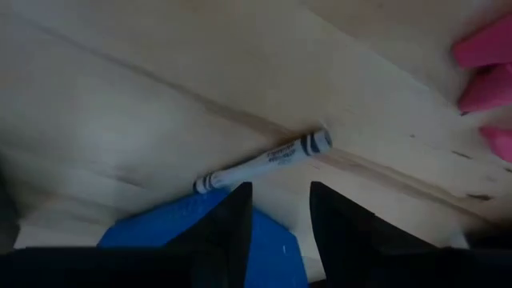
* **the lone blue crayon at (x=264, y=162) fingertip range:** 18 millimetres
